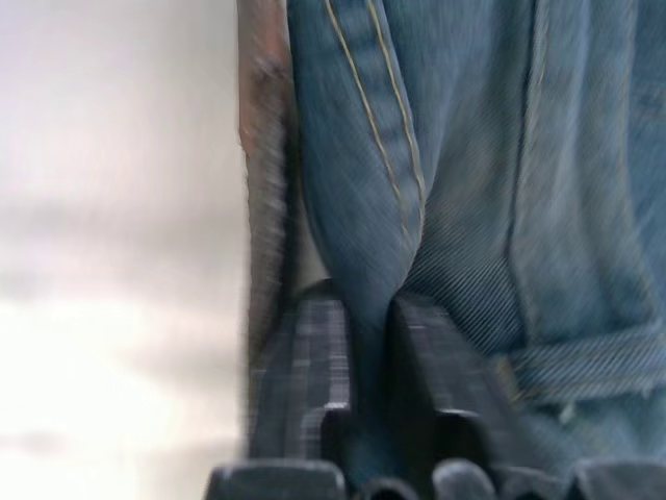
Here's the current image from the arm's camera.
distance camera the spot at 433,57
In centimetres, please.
Approx. 8.5 centimetres
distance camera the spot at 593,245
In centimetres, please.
Approx. 10.0 centimetres
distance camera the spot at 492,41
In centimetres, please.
Approx. 9.2 centimetres
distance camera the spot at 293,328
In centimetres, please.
Approx. 6.9 centimetres
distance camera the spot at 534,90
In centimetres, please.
Approx. 9.4 centimetres
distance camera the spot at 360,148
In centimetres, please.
Approx. 7.6 centimetres
